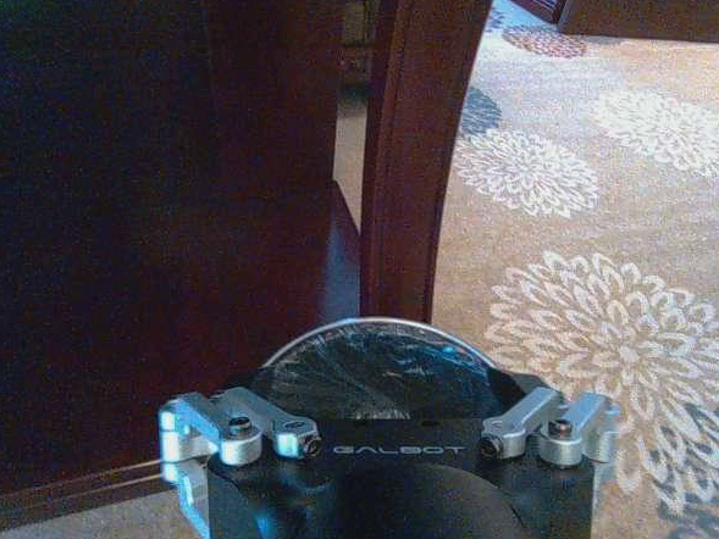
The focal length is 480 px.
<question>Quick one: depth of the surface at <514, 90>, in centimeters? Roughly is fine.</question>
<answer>133 cm</answer>
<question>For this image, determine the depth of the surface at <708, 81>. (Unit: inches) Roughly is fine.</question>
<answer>60 in</answer>
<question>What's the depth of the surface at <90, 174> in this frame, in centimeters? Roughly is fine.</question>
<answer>67 cm</answer>
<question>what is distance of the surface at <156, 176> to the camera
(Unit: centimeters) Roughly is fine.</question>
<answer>70 cm</answer>
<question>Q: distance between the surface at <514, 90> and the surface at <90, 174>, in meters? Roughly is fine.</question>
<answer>1.11 m</answer>
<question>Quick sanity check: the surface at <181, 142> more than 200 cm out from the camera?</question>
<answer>no</answer>
